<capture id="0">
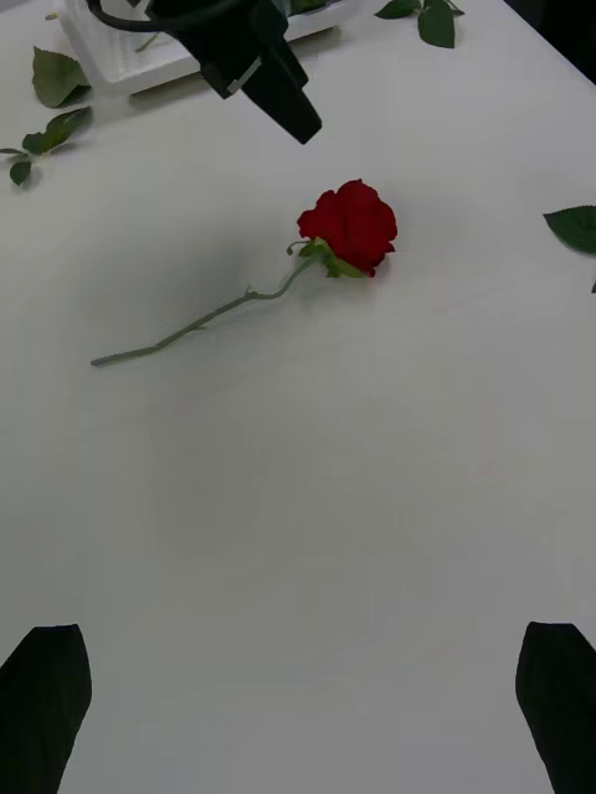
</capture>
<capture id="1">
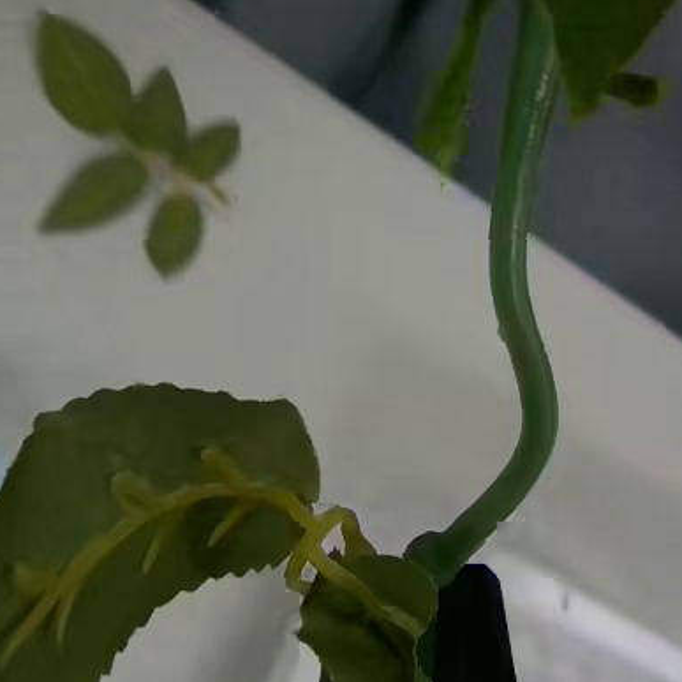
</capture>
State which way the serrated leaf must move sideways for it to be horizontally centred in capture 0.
left

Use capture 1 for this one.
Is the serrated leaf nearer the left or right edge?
left

